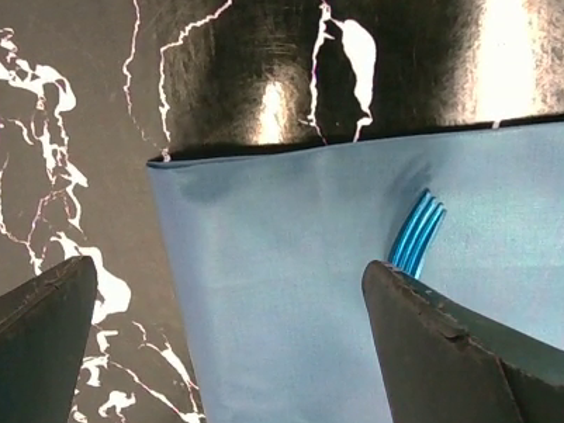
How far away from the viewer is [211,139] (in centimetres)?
17.8

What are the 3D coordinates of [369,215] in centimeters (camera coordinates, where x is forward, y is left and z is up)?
(18.0, -2.8, -0.1)

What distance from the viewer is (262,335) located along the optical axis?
20.9 cm

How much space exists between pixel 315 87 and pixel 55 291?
0.312ft

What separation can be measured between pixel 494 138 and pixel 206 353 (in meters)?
0.132

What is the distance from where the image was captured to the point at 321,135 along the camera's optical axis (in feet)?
0.565

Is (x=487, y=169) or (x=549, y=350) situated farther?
(x=487, y=169)

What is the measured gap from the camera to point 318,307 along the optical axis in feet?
0.653

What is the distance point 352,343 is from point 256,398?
1.94 inches

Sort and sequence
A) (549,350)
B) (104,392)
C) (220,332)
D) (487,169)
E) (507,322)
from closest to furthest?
(549,350) → (487,169) → (507,322) → (220,332) → (104,392)

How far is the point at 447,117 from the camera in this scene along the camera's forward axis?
0.164 metres

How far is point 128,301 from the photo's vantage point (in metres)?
0.213

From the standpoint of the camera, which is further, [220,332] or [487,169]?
[220,332]

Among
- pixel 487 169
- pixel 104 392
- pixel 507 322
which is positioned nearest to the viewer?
pixel 487 169

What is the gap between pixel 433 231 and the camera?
178 millimetres

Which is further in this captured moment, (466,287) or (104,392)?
(104,392)

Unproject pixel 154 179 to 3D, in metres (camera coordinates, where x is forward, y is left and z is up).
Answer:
(0.187, 0.044, 0.011)

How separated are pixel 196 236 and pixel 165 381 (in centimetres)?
7.5

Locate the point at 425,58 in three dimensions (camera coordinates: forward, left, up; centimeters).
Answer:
(15.8, -4.0, 4.3)

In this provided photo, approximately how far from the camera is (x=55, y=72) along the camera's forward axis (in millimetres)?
176

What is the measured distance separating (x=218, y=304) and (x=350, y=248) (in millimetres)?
55

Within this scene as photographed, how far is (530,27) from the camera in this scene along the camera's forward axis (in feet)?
0.494

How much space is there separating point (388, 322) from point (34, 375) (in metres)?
0.080
